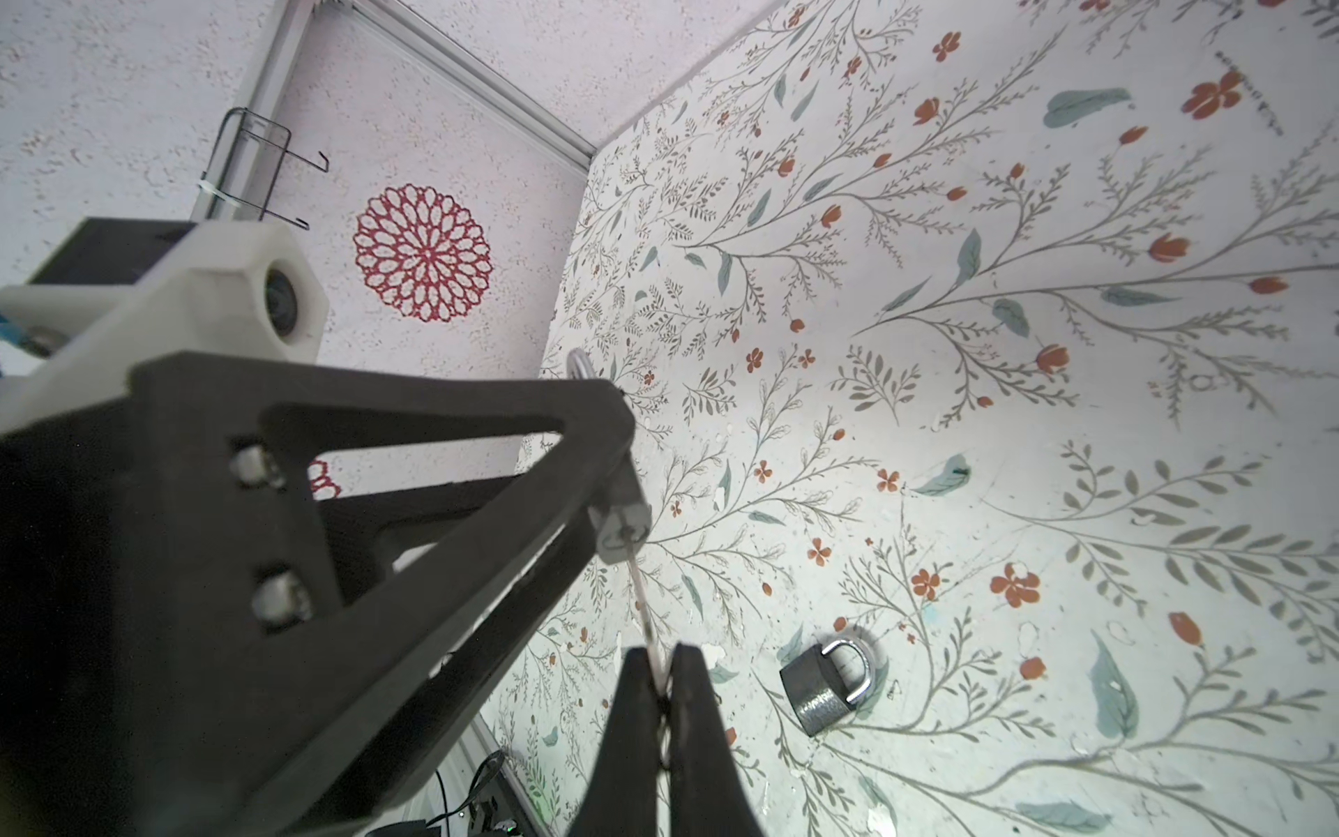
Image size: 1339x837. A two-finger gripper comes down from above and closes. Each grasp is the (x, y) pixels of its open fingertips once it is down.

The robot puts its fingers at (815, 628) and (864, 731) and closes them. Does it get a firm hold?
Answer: Yes

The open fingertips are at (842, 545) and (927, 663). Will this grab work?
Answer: No

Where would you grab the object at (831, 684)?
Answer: [[808, 624], [868, 739]]

